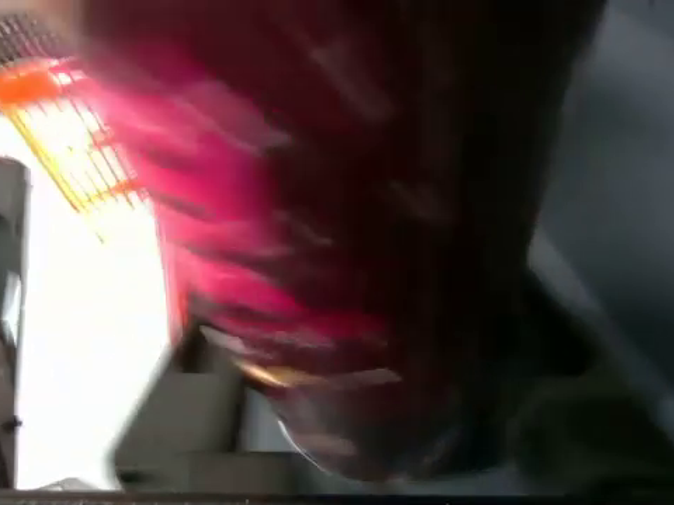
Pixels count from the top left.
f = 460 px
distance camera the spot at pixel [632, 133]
About 23.1 cm from the camera.
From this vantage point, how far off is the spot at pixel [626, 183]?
Estimated at 21.1 cm.
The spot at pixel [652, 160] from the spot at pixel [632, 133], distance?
Somewhere around 2.1 cm.
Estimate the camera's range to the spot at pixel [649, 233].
I'd estimate 19.3 cm.
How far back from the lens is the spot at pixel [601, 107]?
24.7 cm.
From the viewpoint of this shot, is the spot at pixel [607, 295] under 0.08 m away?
No
